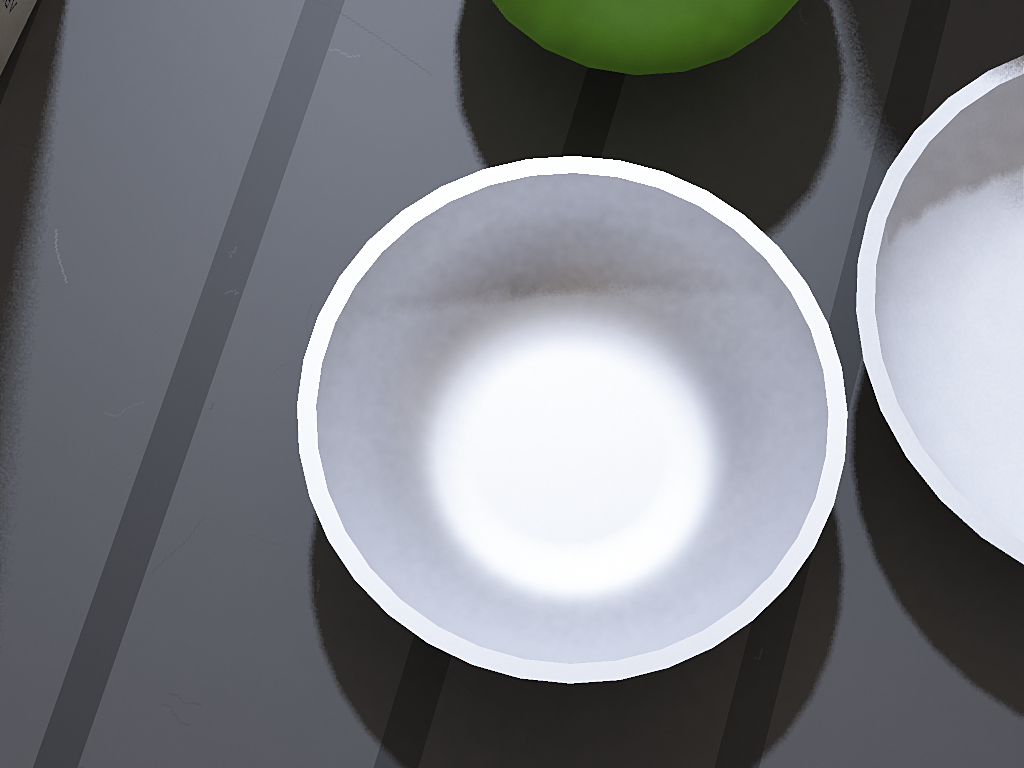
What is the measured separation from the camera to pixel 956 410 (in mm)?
350

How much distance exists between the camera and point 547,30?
34.5 cm

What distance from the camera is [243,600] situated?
0.347 metres

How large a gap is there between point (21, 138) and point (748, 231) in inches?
5.22

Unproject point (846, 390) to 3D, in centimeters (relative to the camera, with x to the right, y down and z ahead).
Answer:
(5.8, 0.1, 35.8)

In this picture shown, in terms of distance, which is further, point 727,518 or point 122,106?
point 122,106

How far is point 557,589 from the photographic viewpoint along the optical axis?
34.2 cm

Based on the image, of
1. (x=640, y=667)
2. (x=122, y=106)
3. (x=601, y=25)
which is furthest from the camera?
(x=122, y=106)

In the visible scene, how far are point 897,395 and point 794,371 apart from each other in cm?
1.7

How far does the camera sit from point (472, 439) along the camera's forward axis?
35.1 cm

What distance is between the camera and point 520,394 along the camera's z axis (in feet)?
1.160

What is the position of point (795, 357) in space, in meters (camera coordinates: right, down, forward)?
(0.046, -0.004, 0.339)

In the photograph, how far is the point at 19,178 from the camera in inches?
14.56

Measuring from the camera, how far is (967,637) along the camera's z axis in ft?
1.131

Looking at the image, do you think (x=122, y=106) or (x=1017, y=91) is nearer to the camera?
(x=1017, y=91)

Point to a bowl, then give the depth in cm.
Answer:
[572, 419], 35.2 cm

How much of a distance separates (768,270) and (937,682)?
7.4cm

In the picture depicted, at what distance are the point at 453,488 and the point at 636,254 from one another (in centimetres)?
5.0
